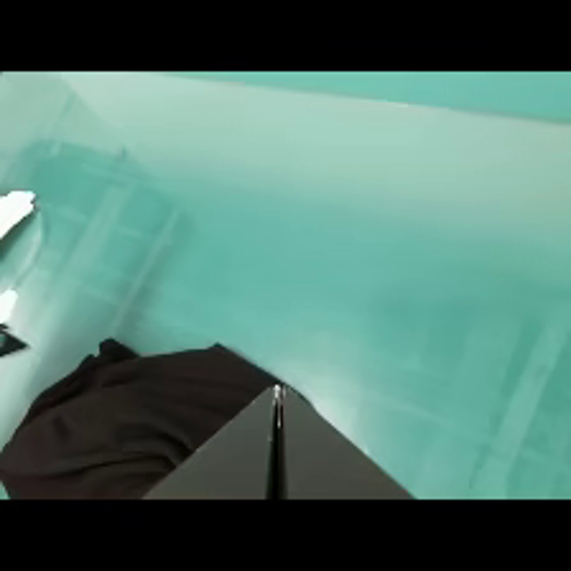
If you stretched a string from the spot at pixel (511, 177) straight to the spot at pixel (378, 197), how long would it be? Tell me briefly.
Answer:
Roughly 0.123 m in a straight line.
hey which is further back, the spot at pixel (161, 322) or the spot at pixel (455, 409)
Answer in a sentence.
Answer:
It would be the spot at pixel (161, 322).
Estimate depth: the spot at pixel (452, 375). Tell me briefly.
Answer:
0.507 m, roughly.
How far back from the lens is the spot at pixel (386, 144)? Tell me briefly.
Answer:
Roughly 0.614 m.
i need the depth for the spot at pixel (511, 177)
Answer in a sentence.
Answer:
It's 0.552 m away.
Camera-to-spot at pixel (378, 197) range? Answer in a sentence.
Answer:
I'd estimate 0.591 m.
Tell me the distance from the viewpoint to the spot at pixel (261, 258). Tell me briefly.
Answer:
About 0.609 m from the camera.
